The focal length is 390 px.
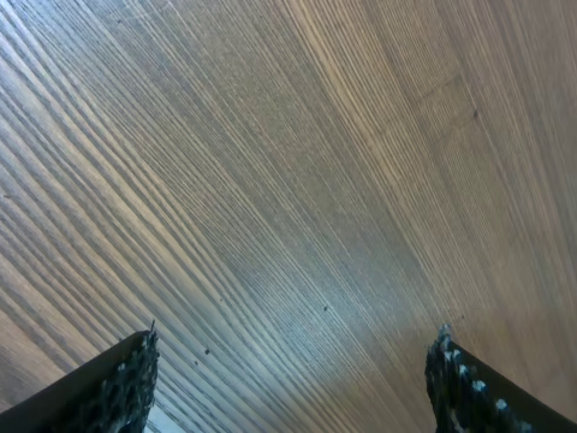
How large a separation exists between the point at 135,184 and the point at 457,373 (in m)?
0.198

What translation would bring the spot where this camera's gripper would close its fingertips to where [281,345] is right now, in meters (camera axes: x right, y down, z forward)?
(-0.006, 0.063, 0.196)

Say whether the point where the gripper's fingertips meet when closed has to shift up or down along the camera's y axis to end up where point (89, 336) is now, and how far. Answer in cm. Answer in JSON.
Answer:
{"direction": "down", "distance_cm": 3.9}

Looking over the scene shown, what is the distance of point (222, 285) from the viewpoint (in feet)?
0.859

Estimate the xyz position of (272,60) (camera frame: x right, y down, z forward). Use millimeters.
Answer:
(-10, -95, 237)

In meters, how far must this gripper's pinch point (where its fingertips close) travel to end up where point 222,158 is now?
0.167

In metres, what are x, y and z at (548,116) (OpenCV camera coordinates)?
(0.229, -0.088, 0.335)

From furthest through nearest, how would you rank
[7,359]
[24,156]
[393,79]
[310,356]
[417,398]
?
[417,398], [310,356], [393,79], [7,359], [24,156]

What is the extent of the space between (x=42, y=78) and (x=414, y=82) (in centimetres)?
23.0

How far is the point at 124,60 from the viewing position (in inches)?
8.23

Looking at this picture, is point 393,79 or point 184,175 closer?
point 184,175

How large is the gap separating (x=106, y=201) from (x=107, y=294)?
5.7 centimetres

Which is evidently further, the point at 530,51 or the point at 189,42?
the point at 530,51

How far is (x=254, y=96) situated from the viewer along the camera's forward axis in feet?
0.783

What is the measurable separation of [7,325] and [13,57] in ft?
0.471

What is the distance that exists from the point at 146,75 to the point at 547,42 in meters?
0.316

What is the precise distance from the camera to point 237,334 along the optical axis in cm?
27.5

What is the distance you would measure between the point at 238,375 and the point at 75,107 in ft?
0.670

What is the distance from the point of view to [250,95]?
238 mm

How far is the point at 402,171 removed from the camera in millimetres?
292

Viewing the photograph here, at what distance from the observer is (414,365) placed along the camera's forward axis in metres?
0.349

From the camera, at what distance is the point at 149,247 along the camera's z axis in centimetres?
23.8

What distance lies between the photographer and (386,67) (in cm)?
26.6

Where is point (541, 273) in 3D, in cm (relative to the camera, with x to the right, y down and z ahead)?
(25.6, 5.8, 38.6)

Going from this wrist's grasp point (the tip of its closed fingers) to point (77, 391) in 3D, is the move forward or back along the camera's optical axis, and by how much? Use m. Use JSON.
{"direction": "back", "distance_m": 0.031}

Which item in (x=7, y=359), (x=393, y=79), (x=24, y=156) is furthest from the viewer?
(x=393, y=79)

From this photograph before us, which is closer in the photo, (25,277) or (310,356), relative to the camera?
(25,277)
